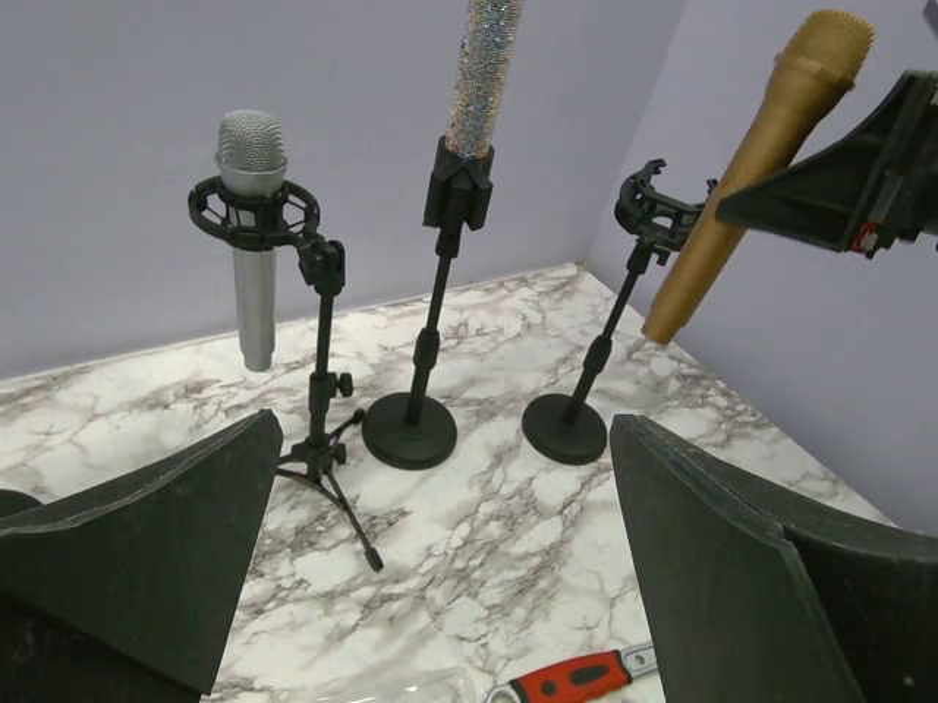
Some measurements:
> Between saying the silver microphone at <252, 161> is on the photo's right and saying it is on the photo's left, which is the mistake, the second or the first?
The first
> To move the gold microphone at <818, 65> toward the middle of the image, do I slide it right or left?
Left
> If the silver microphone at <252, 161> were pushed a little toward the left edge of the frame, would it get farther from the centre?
Yes
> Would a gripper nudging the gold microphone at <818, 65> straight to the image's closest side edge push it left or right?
Right
